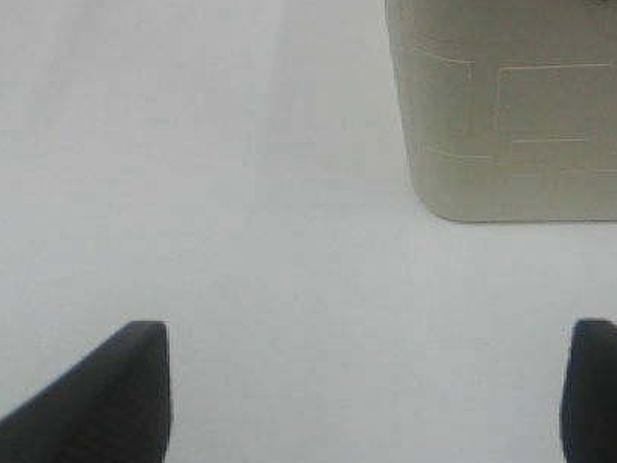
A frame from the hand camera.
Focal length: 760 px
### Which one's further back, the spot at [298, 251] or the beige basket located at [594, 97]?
The spot at [298, 251] is further.

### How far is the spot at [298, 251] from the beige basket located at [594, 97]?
Straight line: 183 millimeters.

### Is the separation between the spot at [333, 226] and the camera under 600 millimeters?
Yes

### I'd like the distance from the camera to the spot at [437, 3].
That's 298 millimeters.

